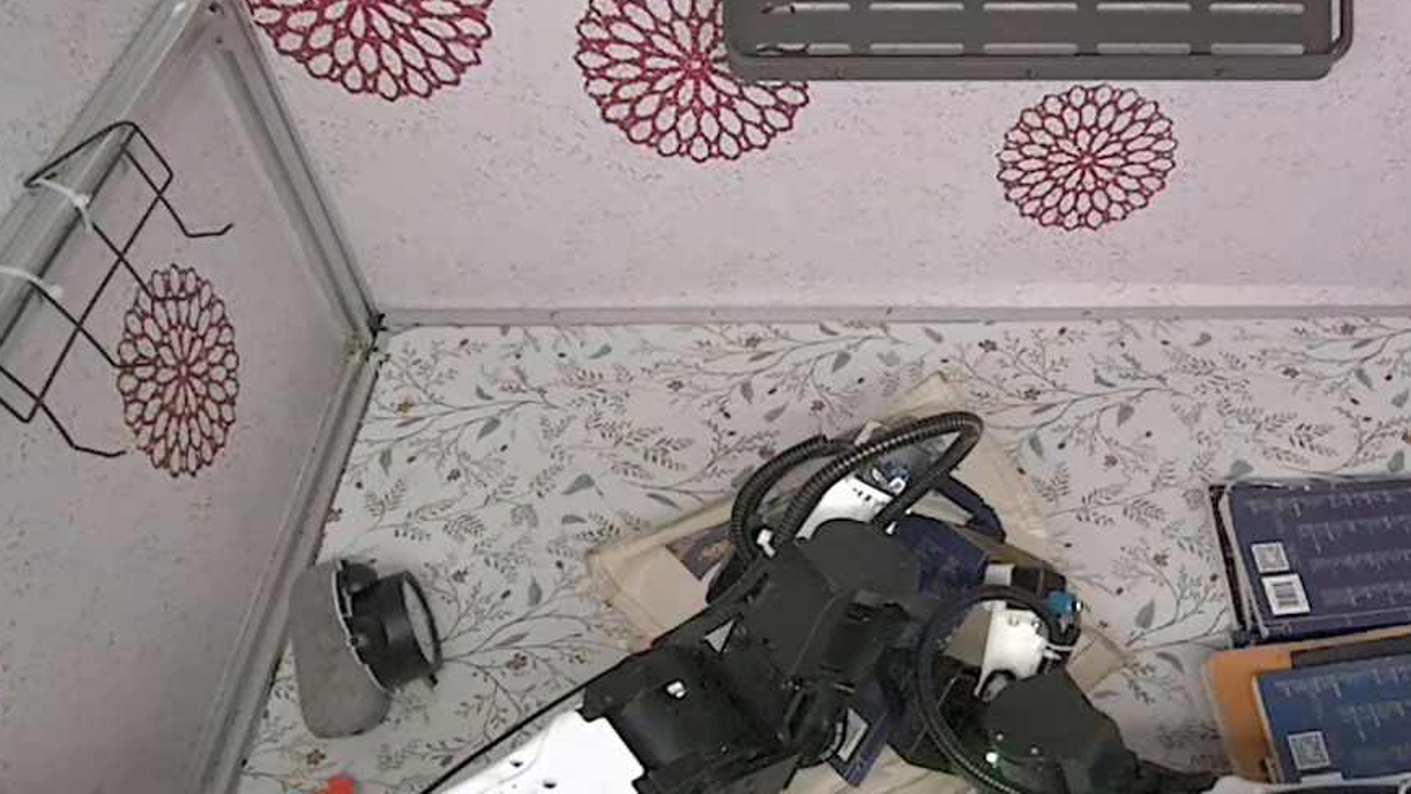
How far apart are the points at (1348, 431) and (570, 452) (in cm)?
73.5
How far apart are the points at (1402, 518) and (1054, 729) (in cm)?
50.3
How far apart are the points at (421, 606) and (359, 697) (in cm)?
8.9
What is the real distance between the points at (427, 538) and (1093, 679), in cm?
58.9
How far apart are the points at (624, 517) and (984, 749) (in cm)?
46.7
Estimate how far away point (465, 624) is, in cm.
101.4
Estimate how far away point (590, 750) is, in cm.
52.4
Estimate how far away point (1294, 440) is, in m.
1.14
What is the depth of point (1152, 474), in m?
1.11
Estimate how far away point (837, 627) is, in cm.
55.8
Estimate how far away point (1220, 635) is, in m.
1.01
